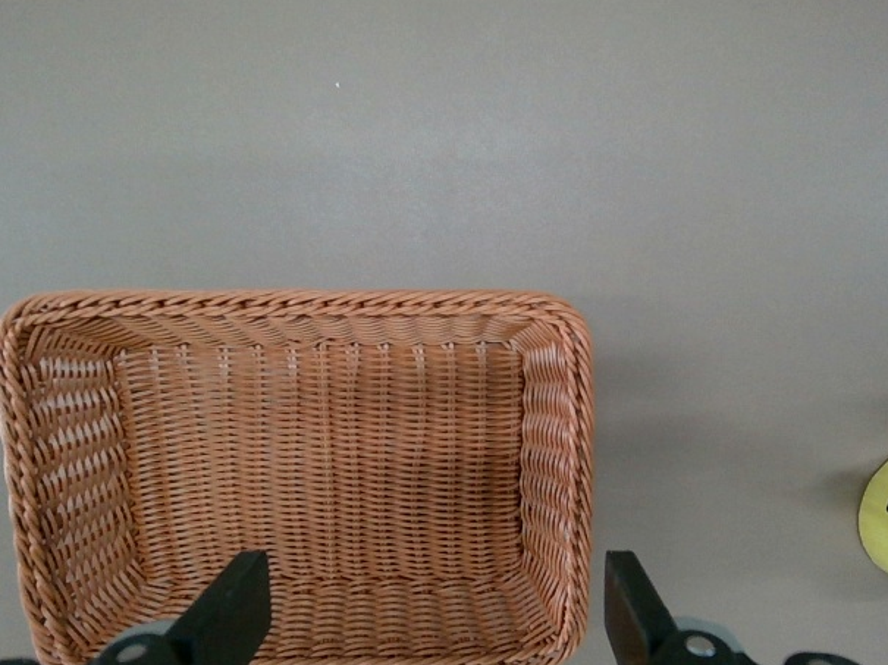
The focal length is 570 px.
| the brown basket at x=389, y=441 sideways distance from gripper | Left 0.049 m |
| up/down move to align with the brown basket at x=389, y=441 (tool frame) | Down 0.022 m |
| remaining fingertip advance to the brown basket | 0.230 m |
